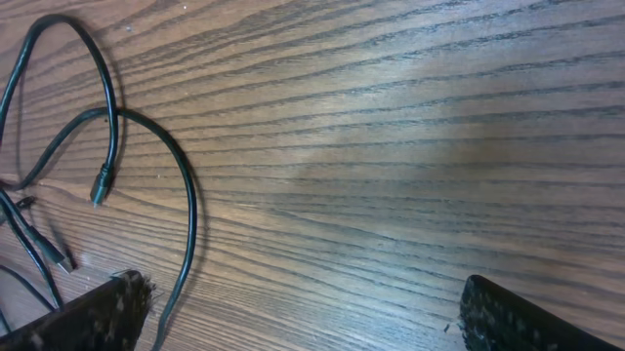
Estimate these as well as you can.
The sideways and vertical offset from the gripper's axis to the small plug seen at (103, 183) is 146 millimetres left and 27 millimetres down.
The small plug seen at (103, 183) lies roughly 194 millimetres from the fingertips.
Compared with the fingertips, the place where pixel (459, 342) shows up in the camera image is lower.
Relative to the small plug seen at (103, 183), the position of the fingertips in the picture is lower.
